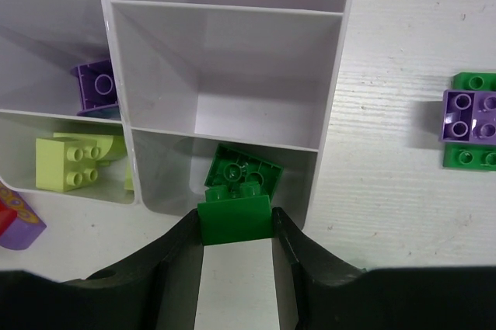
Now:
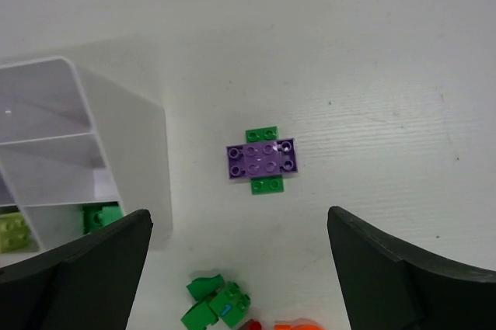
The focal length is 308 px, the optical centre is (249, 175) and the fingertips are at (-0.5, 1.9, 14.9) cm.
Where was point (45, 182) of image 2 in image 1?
[157, 94]
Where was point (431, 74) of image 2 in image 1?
out of view
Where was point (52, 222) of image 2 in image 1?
[154, 162]
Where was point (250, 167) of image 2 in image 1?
[484, 128]
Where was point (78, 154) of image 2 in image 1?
[191, 66]
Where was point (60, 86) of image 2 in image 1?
out of view
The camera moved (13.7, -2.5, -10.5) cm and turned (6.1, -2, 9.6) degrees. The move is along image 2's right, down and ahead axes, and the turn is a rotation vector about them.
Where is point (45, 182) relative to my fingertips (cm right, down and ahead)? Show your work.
Match in image 1: (157, 94)
Lens distortion: small
Without the rotation = (157, 94) rotated by (-6.1, 2, -9.6) degrees = (161, 144)
Shift in x = 161 - 45 = 116 px
Pixels from centre = 161 - 249 = -88 px
Depth = (focal length · move right - pixels from centre · move ahead) / shift = (308 · 13.7 - (-88) · (-10.5)) / 116 = (4219.6 - 924) / 116 = 3295.6 / 116 = 28.4 cm
Right of the camera ≈ -19.1 cm
Down from the camera ≈ 0.6 cm
From the fingertips = (right, down, depth) - fingertips = (-19.1, 0.6, 28.4) - (-0.5, 1.9, 14.9) = (-18.6, -1.3, 13.5) cm
Between the fingers? no
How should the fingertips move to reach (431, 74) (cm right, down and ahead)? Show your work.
Match in image 1: out of view, so can't triangulate
Estimated depth ≈ 28.1 cm
Right of the camera ≈ 16.9 cm
Down from the camera ≈ -9.3 cm
From the fingertips = (right, down, depth) - fingertips = (16.9, -9.3, 28.1) - (-0.5, 1.9, 14.9) = (17.4, -11.2, 13.2) cm
Between the fingers? no
